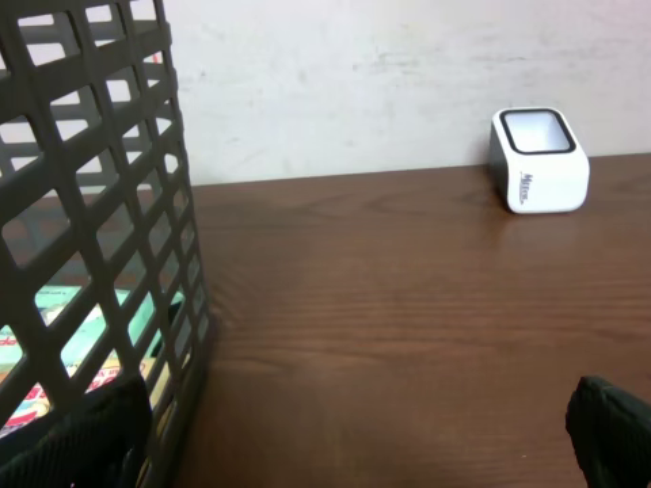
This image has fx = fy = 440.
Query: what is distance of the point at (x=141, y=423) to the camera
[centimetres]
Result: 9.7cm
Query: Along the viewing direction, how far away is the point at (x=419, y=437) (centimetres)?
Result: 26.5cm
Query: What distance is the basket wall @ (x=54, y=176) from the camera at (centimetres)?
Result: 14.4cm
